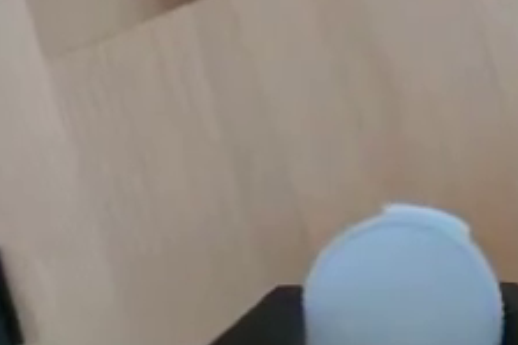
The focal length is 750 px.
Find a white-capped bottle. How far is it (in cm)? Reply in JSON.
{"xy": [403, 309], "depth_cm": 9.7}
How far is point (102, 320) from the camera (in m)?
0.171
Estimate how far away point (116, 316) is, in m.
0.170
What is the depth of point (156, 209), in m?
0.168
